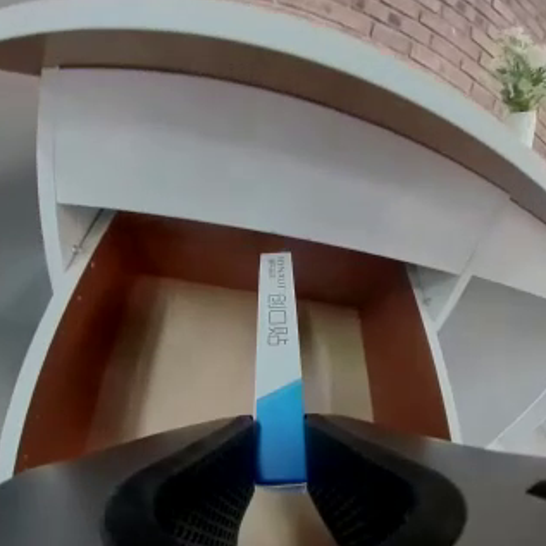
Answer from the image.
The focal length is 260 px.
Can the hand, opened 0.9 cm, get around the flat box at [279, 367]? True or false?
False.

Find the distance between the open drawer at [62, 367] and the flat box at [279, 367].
14.8 cm.

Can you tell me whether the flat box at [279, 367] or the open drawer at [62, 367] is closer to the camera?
The flat box.

